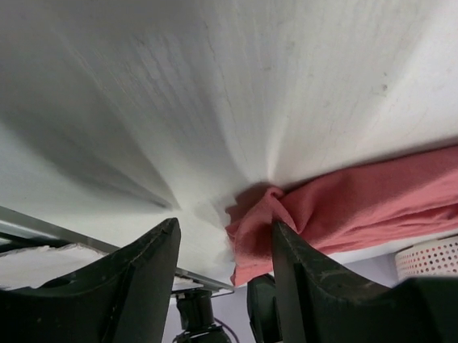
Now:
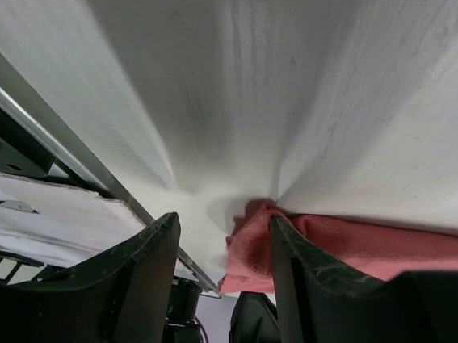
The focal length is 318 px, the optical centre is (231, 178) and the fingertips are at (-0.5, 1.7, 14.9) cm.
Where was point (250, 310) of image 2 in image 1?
[261, 294]
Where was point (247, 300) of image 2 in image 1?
[255, 286]
